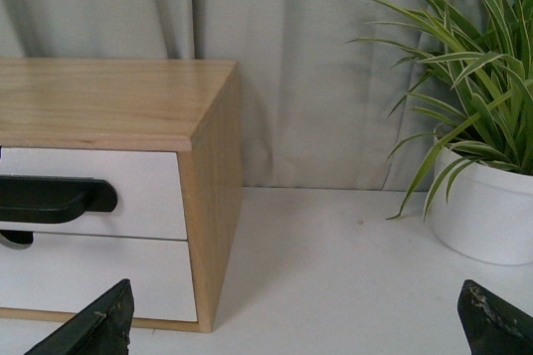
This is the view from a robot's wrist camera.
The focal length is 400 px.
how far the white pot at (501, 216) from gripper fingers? Looks like 429 millimetres.
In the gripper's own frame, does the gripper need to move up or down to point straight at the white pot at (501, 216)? Move the gripper down.
